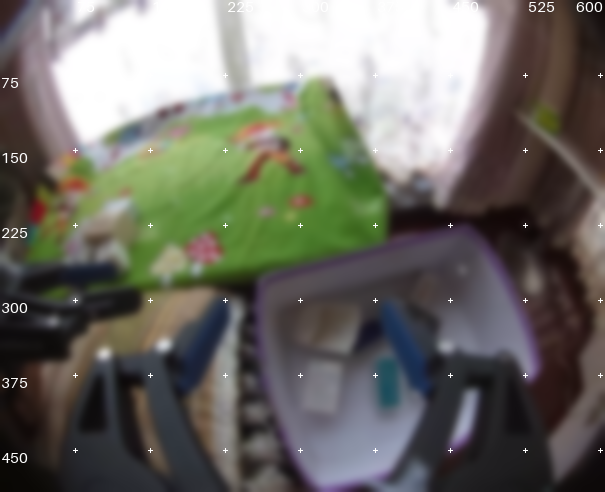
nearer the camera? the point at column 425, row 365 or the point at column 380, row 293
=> The point at column 425, row 365.
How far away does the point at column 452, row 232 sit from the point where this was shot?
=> 280mm, roughly.
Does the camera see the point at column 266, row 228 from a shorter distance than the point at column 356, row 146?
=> yes
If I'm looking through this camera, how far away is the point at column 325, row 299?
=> The camera is 329mm from the point at column 325, row 299.
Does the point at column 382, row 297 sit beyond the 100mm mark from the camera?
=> yes
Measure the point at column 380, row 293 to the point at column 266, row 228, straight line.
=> They're about 198mm apart.
